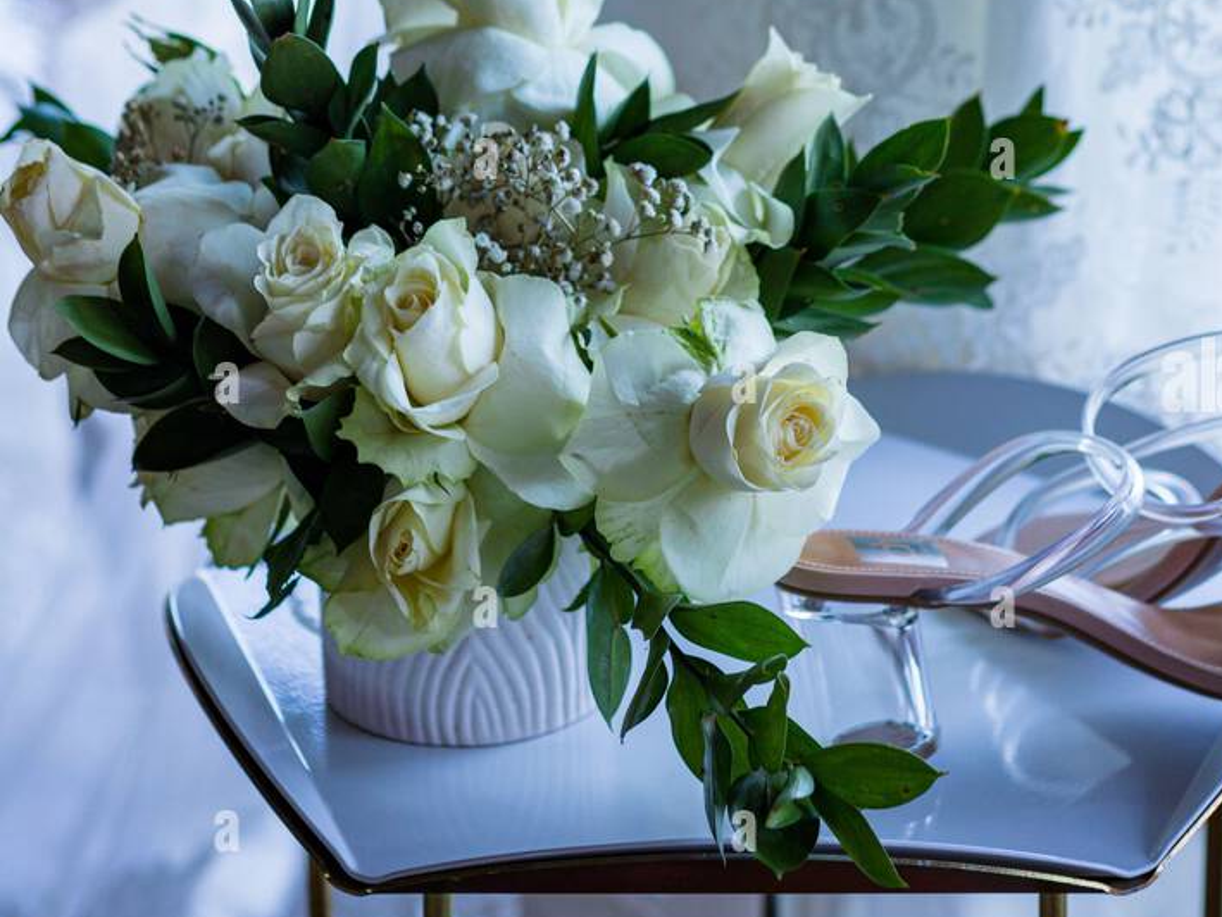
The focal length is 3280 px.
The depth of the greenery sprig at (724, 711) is one hundred one centimetres.
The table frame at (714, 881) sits one hundred eight centimetres from the camera.
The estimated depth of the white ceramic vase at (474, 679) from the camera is one hundred twelve centimetres.
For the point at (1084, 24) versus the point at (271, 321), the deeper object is the point at (1084, 24).
